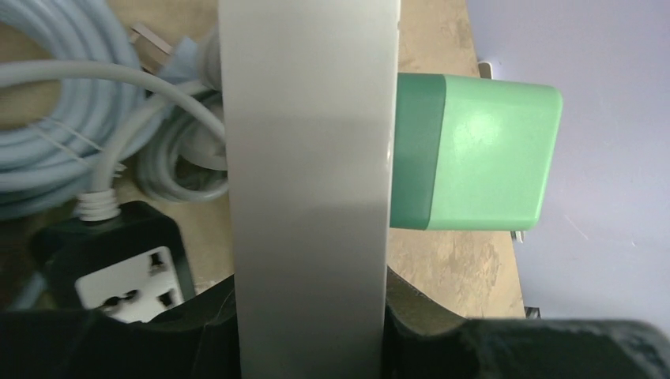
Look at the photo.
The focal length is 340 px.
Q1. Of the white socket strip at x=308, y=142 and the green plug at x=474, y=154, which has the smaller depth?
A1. The closer one is the white socket strip.

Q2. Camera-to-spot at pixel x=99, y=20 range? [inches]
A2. Looks like 5.8 inches.

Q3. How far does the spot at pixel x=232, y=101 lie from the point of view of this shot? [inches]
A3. I'd estimate 2.4 inches.

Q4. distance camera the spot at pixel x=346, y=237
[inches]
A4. Roughly 2.6 inches from the viewpoint.

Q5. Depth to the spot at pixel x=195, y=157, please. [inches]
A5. 6.9 inches from the camera.

